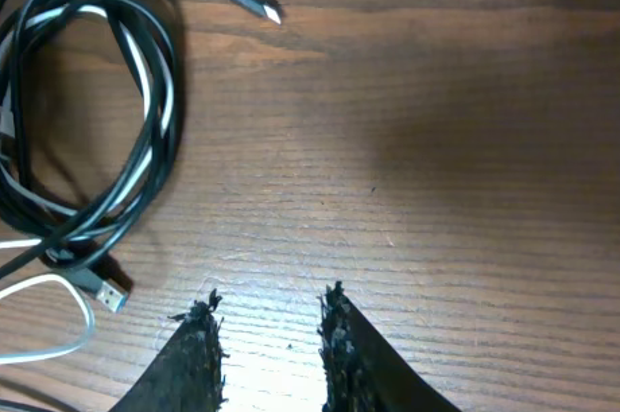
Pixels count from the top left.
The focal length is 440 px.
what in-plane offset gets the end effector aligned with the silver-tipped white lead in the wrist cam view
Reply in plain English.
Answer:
The offset is 0.007 m to the right and 0.058 m up.
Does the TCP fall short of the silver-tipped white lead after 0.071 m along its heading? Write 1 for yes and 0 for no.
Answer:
1
